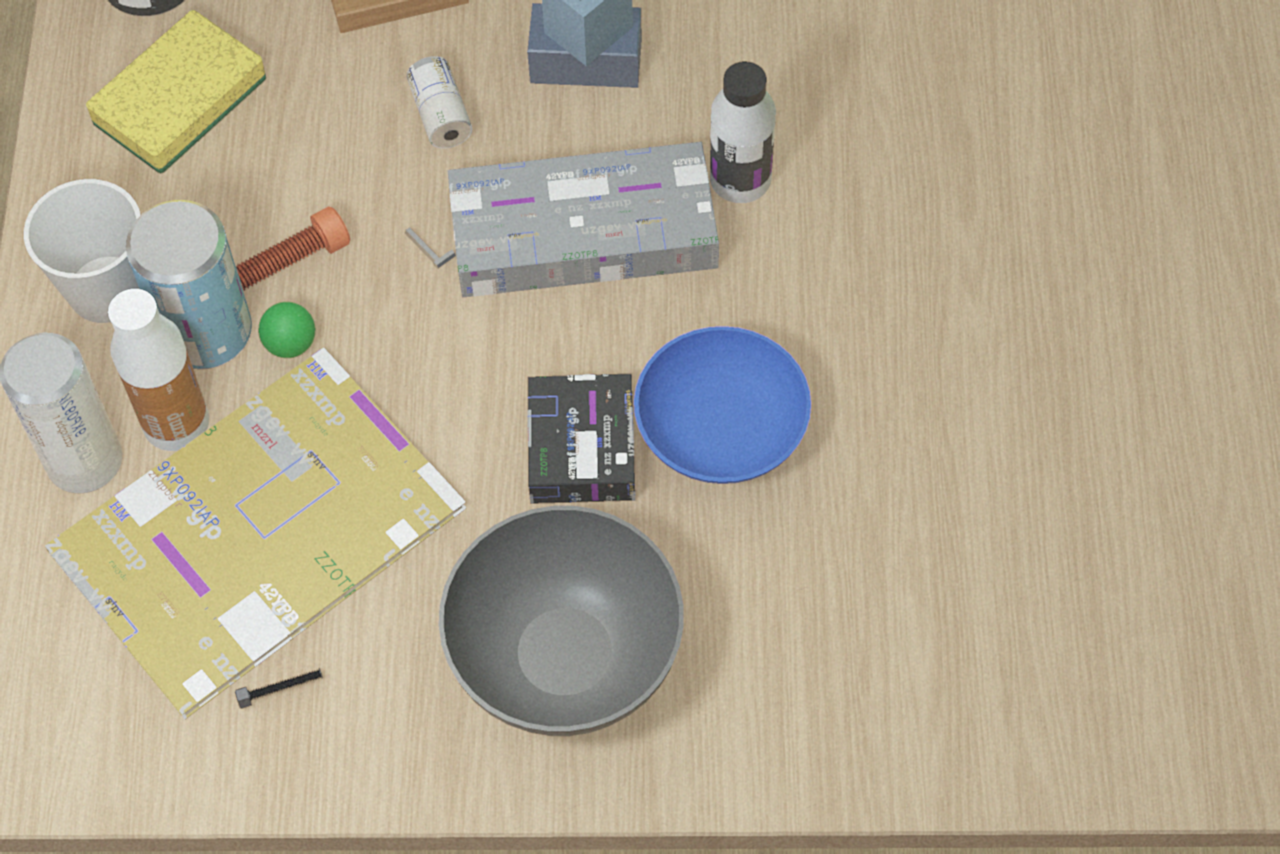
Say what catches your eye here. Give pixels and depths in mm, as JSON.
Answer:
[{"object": "can", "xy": [191, 279], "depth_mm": 1561}]

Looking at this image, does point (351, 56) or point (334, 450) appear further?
point (351, 56)

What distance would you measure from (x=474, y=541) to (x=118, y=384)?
0.307m

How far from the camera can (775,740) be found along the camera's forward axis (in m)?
1.530

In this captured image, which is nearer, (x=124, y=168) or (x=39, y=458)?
(x=39, y=458)

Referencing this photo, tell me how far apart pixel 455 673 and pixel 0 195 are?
1420 millimetres

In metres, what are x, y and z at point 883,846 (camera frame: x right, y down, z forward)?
(0.156, 0.269, 1.521)

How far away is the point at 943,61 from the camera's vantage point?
1782 mm

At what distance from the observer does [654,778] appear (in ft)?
4.982

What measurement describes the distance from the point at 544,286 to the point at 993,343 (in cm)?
32.0

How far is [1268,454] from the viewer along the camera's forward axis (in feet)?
5.324

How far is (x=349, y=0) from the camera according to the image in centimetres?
178.7

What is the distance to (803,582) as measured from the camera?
158.2 centimetres

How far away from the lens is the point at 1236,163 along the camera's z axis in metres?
1.736

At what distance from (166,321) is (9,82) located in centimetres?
134.6

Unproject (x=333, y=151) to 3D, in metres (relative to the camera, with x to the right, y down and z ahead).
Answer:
(-0.226, -0.203, 1.751)

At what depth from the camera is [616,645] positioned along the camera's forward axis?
1.557m
